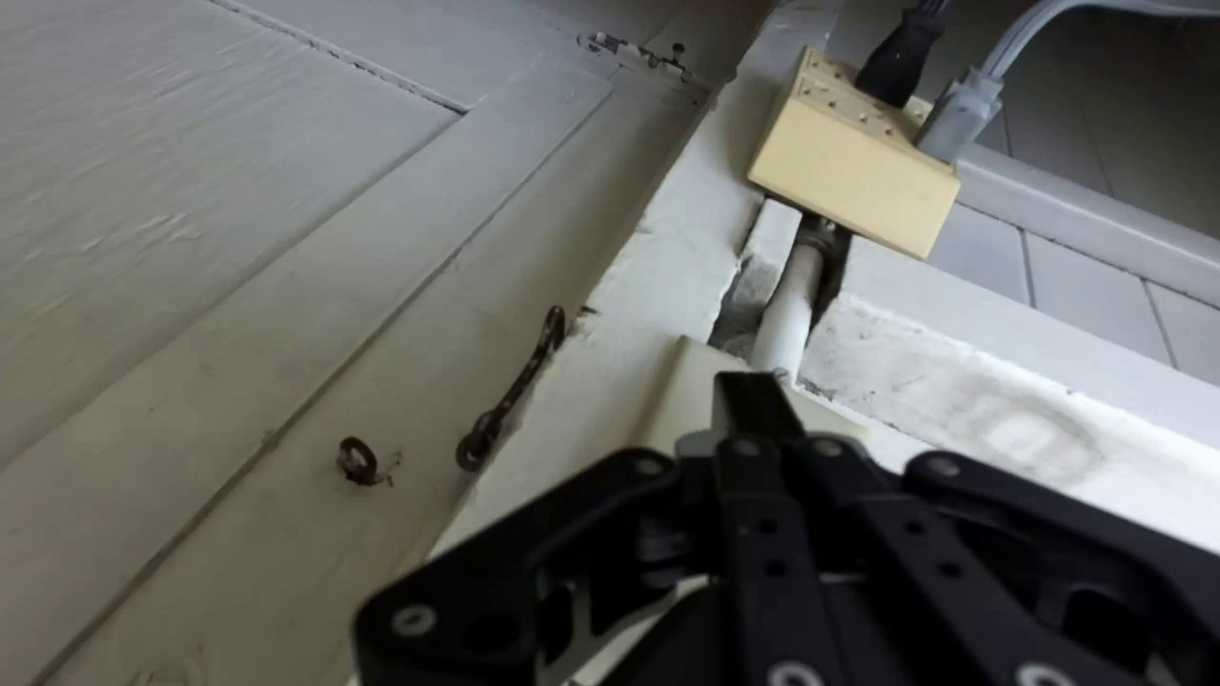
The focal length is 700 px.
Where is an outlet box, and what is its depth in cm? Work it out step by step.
Position in the image: (841, 163)
Opposite edges: (774, 111), (954, 198)
Apparent size = sqrt((954 - 774)**2 + (198 - 111)**2) = 200 px
Real size ~ 8.7 cm
Distance = focal length * real size / apparent size = 700 * 8.7 / 200 = 30.4 cm
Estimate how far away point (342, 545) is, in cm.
22.0
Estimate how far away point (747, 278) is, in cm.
27.6
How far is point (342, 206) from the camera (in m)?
0.325
